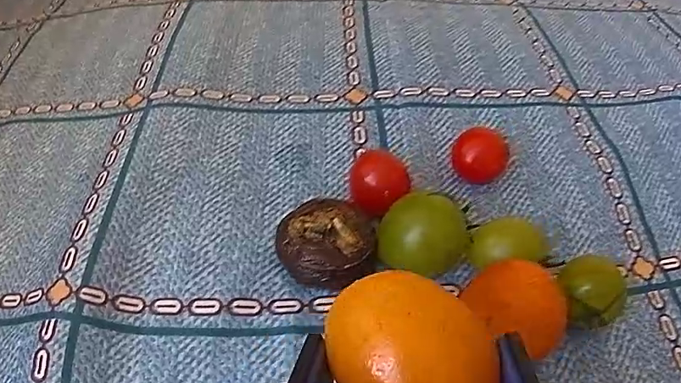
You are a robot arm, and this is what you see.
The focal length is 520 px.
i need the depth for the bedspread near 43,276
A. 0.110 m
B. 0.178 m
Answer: B.
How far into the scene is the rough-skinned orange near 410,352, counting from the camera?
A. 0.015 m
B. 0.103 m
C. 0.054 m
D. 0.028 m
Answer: B.
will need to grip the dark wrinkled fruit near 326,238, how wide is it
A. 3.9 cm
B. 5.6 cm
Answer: A.
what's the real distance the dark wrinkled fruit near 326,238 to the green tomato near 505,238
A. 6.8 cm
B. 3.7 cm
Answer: A.
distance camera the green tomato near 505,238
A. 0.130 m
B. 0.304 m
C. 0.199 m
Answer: C.
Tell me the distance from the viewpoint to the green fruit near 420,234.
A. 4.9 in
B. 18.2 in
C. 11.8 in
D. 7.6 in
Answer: D.
